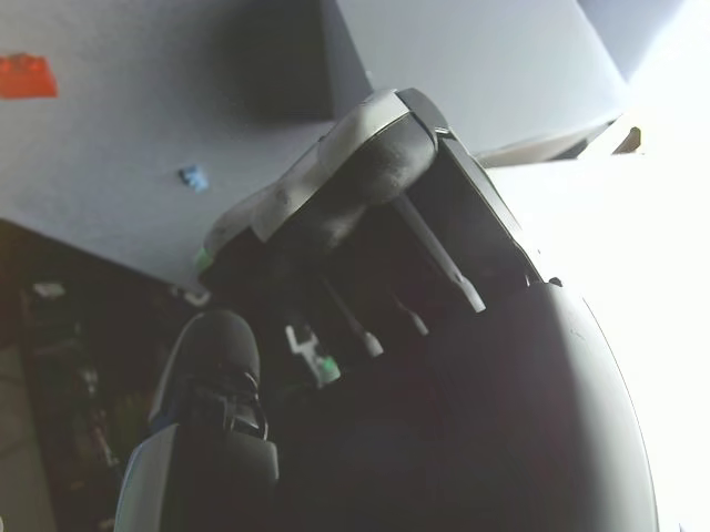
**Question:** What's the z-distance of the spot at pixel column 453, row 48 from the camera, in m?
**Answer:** 0.216 m

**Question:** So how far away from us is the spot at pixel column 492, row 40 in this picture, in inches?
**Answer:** 8.6 in

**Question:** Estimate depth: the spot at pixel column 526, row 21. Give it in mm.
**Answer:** 224 mm

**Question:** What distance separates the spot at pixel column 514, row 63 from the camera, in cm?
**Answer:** 21.5 cm

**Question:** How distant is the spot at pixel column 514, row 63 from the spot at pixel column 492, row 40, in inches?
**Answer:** 0.8 in

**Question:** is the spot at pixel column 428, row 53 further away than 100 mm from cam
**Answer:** yes

